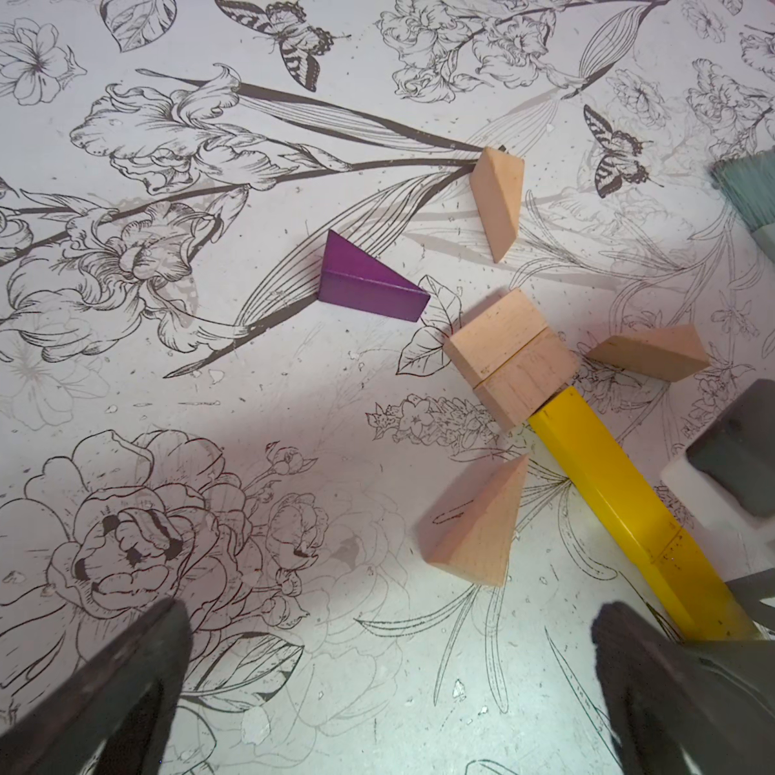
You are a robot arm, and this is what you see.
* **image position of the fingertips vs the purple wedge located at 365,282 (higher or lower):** lower
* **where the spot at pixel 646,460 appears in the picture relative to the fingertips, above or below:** above
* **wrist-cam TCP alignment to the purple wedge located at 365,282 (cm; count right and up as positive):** [-1.5, 2.8]
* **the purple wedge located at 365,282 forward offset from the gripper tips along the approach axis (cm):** 16.0
